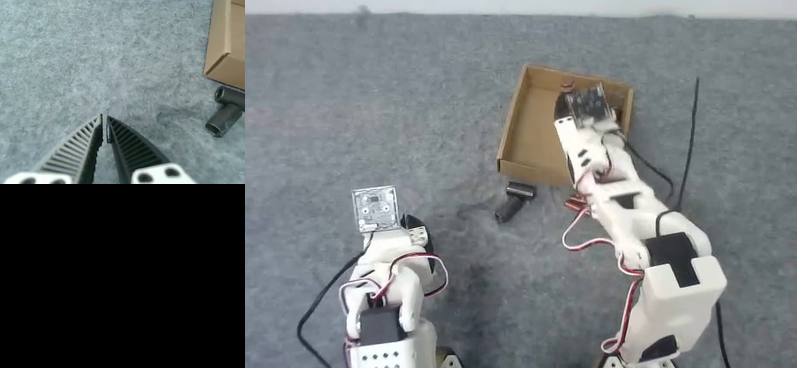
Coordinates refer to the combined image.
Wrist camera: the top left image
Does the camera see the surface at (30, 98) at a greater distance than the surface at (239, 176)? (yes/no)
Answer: yes
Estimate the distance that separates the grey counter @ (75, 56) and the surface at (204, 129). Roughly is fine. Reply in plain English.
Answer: ~16 cm
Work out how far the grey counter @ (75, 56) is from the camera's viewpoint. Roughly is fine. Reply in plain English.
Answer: About 21 cm.
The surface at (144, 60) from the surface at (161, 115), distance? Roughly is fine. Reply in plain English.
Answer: ~7 cm
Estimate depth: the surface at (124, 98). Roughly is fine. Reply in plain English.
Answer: 19 cm from the camera.
